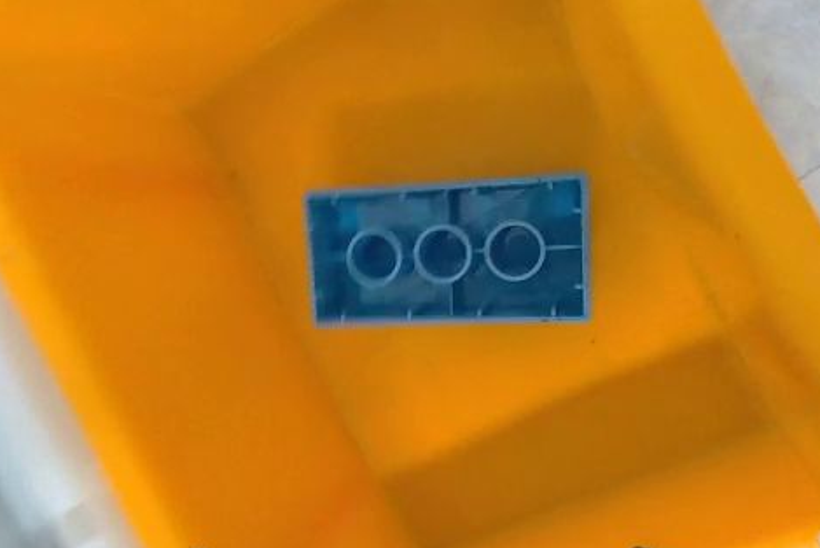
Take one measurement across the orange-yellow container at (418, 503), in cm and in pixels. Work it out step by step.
True span: about 11.5 cm
Opposite edges: (88, 435), (738, 81)
Span in the image = sqrt((738 - 88)^2 + (435 - 81)^2) = 740 px
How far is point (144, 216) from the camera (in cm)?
14.8
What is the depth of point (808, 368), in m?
0.09
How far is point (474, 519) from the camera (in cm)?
18.6
